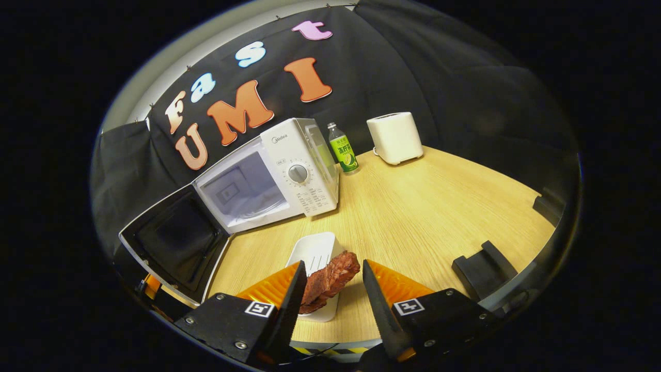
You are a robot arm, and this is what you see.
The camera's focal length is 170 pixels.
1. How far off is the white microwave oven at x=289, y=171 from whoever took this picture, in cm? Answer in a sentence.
The white microwave oven at x=289, y=171 has a depth from the camera of 33.0 cm.
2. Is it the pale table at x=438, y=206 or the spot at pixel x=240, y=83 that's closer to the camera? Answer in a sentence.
For the pale table at x=438, y=206 versus the spot at pixel x=240, y=83, closer to the camera is the pale table at x=438, y=206.
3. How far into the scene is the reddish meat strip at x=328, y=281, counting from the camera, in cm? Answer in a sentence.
From the viewpoint of this photo, the reddish meat strip at x=328, y=281 is 12.9 cm away.
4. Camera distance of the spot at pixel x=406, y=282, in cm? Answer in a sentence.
Along the camera's viewing axis, the spot at pixel x=406, y=282 is 9.4 cm out.
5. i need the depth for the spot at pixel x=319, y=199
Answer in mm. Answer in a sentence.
From where the picture was taken, the spot at pixel x=319, y=199 is about 363 mm away.
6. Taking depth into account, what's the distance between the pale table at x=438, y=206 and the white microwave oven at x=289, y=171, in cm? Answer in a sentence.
The actual distance between the pale table at x=438, y=206 and the white microwave oven at x=289, y=171 is close to 30.0 cm.
